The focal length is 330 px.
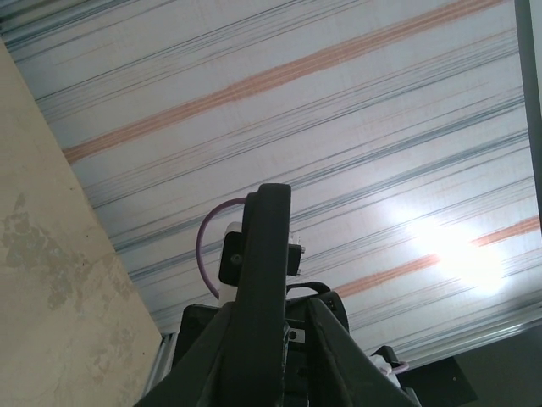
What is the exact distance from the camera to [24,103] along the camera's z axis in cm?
55.0

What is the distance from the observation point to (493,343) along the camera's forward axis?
0.874m

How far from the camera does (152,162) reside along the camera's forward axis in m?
0.694

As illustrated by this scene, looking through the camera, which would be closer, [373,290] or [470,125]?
[470,125]

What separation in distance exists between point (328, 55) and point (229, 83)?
0.207 meters

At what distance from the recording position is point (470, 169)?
2.473ft

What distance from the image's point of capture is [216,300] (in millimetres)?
797

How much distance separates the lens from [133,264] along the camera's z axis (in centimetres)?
75.5

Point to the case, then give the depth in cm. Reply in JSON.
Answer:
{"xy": [264, 246], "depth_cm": 8.4}

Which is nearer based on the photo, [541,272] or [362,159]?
[362,159]

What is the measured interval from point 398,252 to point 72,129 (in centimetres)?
77.4

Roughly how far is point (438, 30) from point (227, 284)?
2.297 feet

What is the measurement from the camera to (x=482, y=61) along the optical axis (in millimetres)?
688

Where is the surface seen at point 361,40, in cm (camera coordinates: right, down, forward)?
(18.8, -32.3, 65.9)

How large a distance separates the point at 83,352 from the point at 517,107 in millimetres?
962

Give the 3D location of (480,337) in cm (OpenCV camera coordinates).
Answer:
(55.7, 35.7, 85.4)

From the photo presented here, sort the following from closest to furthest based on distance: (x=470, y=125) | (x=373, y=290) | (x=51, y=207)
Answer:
1. (x=51, y=207)
2. (x=470, y=125)
3. (x=373, y=290)

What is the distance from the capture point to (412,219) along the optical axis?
0.778m
